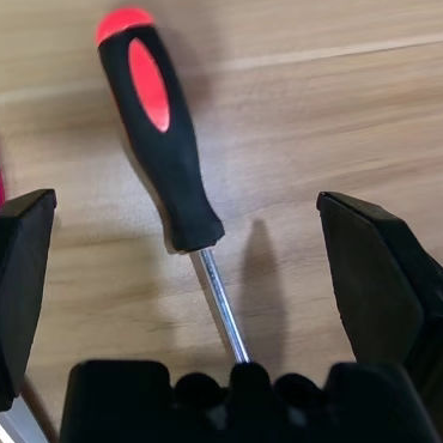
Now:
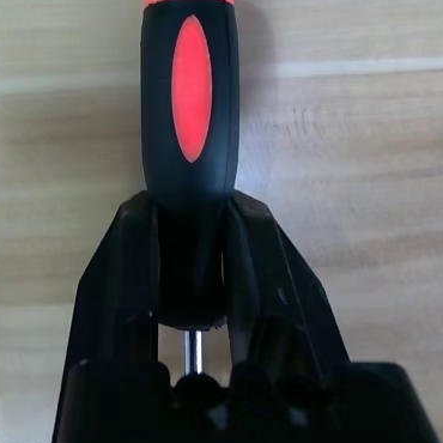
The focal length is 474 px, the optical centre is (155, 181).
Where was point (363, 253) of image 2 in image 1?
[305, 190]
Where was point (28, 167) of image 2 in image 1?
[54, 149]
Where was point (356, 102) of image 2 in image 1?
[288, 83]
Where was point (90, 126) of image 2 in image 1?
[97, 116]
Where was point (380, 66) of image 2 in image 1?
[303, 56]
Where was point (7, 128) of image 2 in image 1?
[38, 123]
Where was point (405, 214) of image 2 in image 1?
[333, 160]
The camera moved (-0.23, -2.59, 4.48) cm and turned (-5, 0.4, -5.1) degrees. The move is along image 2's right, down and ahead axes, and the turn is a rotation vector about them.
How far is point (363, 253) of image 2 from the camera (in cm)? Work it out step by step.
In image 1: (305, 190)
Lens distortion: small
Without the rotation = (305, 190) rotated by (5, -0.4, 5.1) degrees = (302, 162)
Disparity in y = 162 - 253 = -91 px
Pixels from centre = 162 - 181 = -19 px
Depth = (focal length × move down - pixels from centre × move ahead) / disparity = (474 × (-2.59) - (-19) × 4.48) / (-91) = (-1227.66 - (-85.12)) / (-91) = -1142.54 / (-91) = 12.6 cm
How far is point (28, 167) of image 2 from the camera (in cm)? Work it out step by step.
In image 1: (54, 149)
Lens distortion: small
Without the rotation = (54, 149) rotated by (5, -0.4, 5.1) degrees = (55, 98)
Disparity in y = 98 - 167 = -69 px
Pixels from centre = 98 - 181 = -83 px
Depth = (focal length × move down - pixels from centre × move ahead) / disparity = (474 × (-2.59) - (-83) × 4.48) / (-69) = (-1227.66 - (-371.84)) / (-69) = -855.82 / (-69) = 12.4 cm
